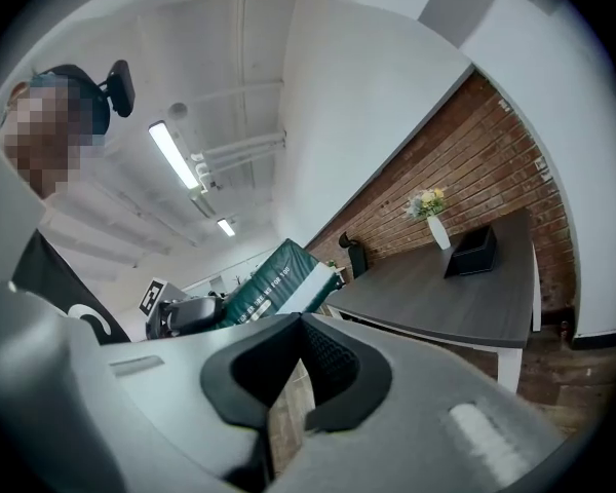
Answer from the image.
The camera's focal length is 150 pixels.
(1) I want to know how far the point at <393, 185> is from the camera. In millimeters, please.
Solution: 1062 millimeters
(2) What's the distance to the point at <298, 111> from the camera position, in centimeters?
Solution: 137.0 centimeters
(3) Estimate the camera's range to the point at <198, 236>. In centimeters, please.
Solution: 394.4 centimeters
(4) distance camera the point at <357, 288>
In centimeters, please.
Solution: 108.6 centimeters
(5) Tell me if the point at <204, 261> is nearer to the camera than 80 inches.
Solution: Nope
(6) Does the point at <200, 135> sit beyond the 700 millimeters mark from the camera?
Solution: Yep
